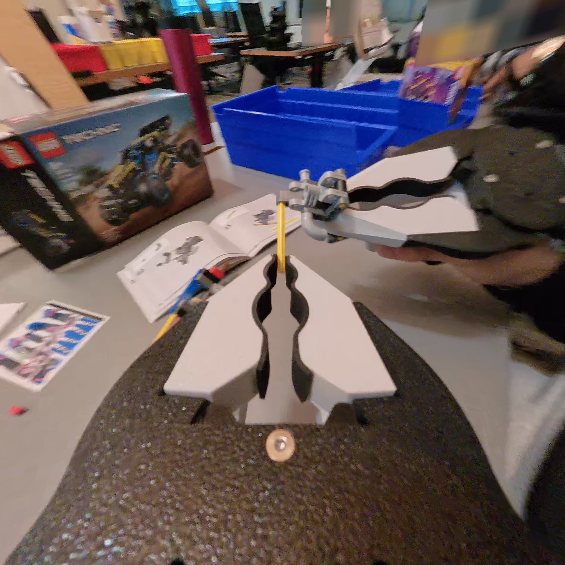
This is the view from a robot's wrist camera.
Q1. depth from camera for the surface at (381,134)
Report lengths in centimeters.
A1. Maybe 47.8 centimeters.

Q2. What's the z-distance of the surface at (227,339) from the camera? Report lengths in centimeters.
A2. Maybe 8.0 centimeters.

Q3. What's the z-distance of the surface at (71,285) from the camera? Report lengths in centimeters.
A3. Somewhere near 28.7 centimeters.

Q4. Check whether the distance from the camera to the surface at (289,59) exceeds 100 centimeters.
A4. Yes

